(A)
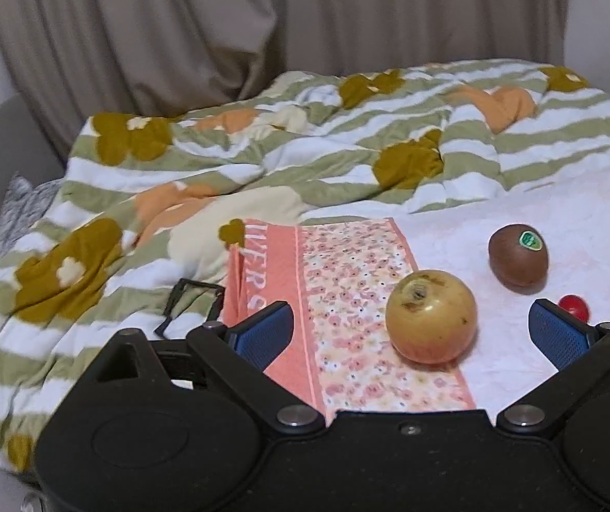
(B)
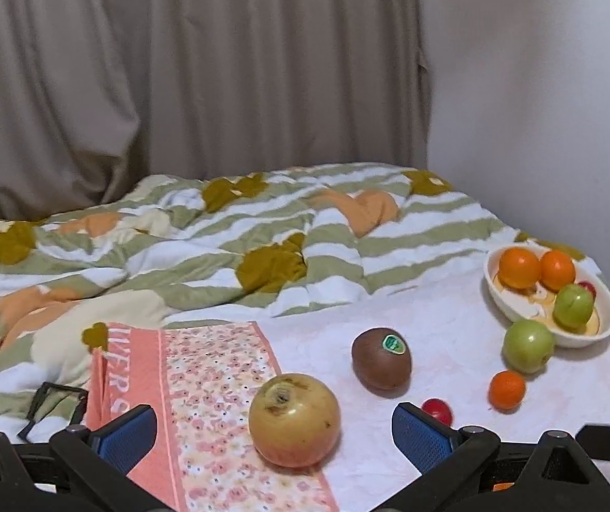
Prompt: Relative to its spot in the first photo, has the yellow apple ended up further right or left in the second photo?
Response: left

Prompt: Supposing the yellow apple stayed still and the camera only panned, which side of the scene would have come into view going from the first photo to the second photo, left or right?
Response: right

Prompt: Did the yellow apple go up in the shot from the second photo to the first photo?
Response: yes

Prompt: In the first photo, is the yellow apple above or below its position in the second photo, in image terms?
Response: above

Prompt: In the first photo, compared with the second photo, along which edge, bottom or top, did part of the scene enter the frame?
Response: bottom

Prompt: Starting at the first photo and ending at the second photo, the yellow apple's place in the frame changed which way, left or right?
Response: left

